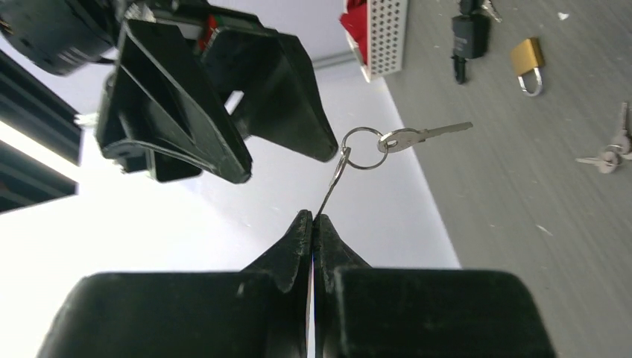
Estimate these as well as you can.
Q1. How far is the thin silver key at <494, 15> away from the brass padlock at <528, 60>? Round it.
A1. about 0.09 metres

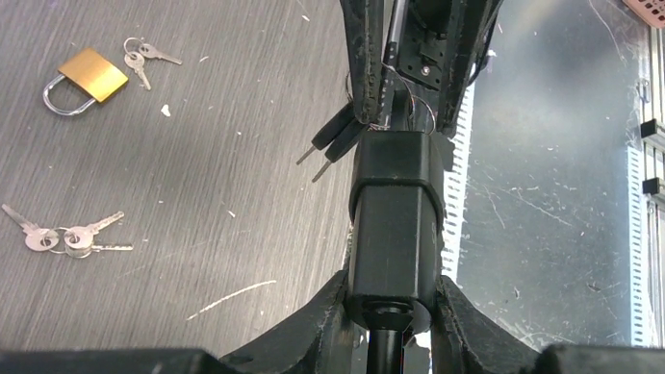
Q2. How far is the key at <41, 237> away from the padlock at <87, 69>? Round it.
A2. about 0.14 metres

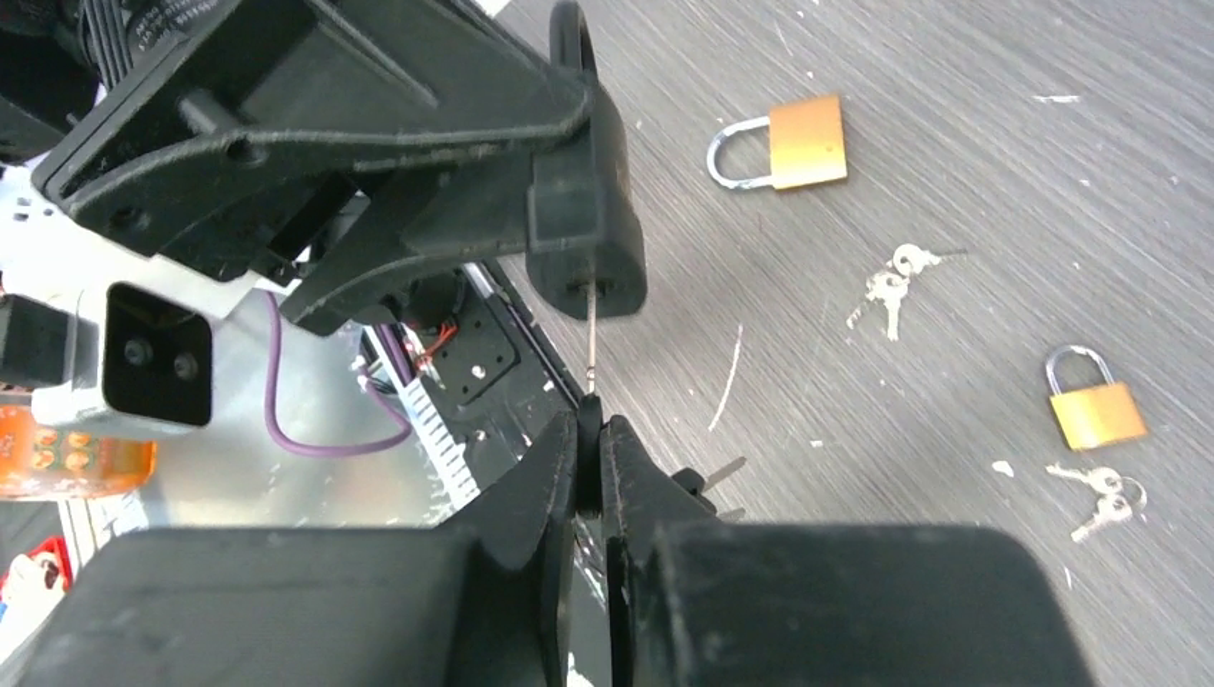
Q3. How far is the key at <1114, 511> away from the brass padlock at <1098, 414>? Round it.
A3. about 0.05 metres

